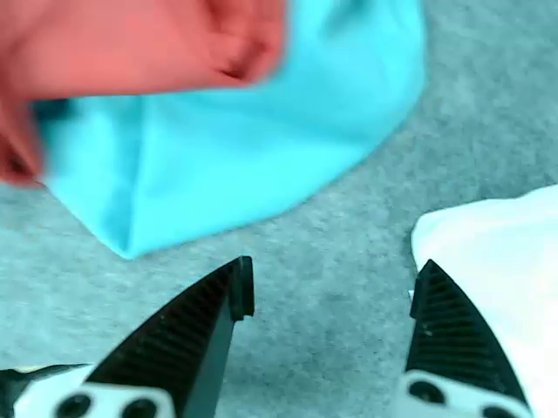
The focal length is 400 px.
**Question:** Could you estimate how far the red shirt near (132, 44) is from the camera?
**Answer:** 17.8 cm

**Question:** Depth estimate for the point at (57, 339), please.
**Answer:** 24.5 cm

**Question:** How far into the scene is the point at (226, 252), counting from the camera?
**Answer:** 22.9 cm

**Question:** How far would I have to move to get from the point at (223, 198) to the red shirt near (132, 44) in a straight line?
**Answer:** 8.2 cm

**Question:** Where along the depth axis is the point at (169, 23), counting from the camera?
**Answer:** 17.5 cm

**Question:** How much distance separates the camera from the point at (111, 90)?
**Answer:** 18.7 cm

